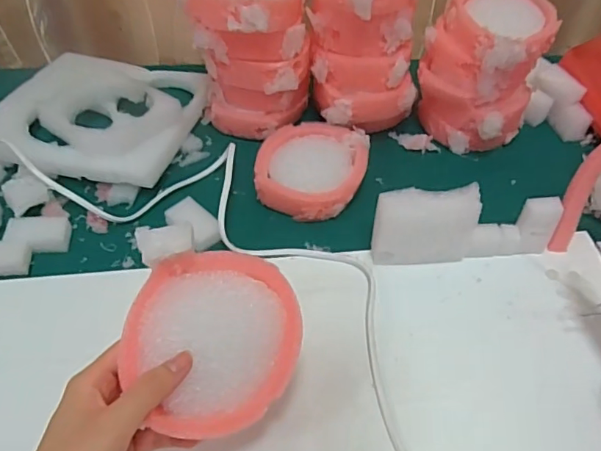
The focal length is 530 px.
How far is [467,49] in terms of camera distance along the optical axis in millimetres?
464

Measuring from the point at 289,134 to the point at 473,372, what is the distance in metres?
0.27

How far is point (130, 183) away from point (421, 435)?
1.033 ft

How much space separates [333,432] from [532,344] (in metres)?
0.16

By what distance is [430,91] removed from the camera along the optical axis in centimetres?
51.6

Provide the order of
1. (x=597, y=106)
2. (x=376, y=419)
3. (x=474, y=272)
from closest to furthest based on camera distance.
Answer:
1. (x=376, y=419)
2. (x=474, y=272)
3. (x=597, y=106)

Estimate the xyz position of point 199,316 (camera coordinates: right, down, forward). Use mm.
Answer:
(-57, 52, 305)

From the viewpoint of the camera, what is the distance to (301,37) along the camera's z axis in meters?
0.47

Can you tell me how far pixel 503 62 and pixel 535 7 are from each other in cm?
8.5

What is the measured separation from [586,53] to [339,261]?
39.1cm

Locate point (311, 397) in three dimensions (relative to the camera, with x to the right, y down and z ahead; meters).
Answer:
(0.008, 0.113, 0.350)

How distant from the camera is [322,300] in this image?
0.39 meters

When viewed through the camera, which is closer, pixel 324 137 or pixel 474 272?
pixel 474 272

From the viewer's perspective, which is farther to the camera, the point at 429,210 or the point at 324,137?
the point at 324,137

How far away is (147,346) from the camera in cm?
29.2

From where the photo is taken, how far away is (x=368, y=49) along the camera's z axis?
1.573 ft

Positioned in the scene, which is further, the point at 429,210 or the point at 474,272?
the point at 474,272

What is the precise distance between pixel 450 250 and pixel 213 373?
204mm

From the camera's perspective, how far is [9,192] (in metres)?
0.46

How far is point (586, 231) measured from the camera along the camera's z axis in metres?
0.45

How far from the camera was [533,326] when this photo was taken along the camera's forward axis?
392 millimetres

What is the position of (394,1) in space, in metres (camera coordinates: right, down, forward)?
(0.082, -0.195, 0.451)

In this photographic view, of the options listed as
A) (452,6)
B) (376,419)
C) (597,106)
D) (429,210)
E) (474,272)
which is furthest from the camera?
(597,106)
